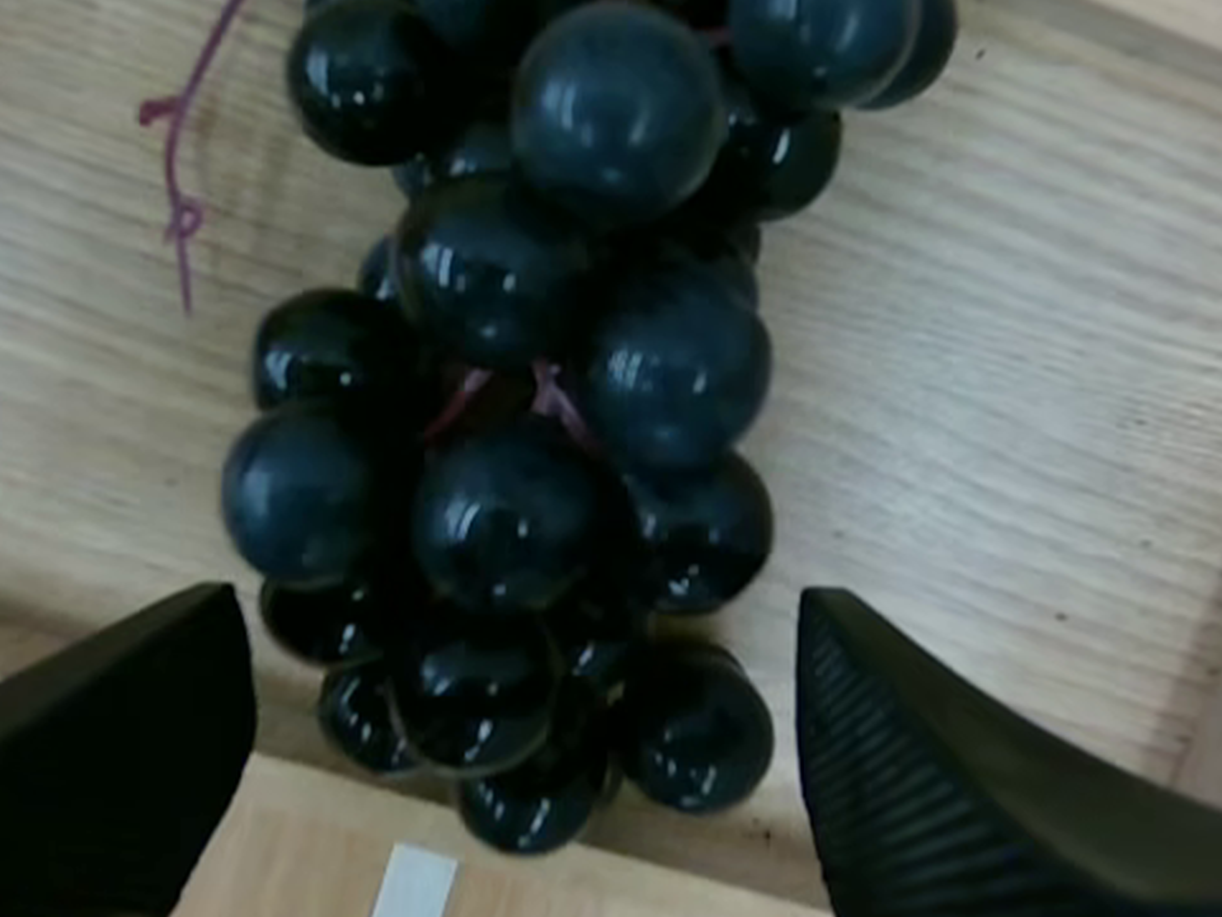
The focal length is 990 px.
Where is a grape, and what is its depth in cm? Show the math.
Position in the image: (552, 326)
Edge pixels: (406, 210), (567, 325)
Size in pixels = sqrt((567 - 406)**2 + (325 - 210)**2) = 198 px
Actual size ~ 2.1 cm
Depth = focal length * actual size / size in pixels = 990 * 2.1 / 198 = 10.5 cm
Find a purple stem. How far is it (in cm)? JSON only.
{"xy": [224, 21], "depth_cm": 14.5}
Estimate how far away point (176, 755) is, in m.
0.10
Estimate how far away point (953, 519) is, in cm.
16.4
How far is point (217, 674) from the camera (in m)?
0.11
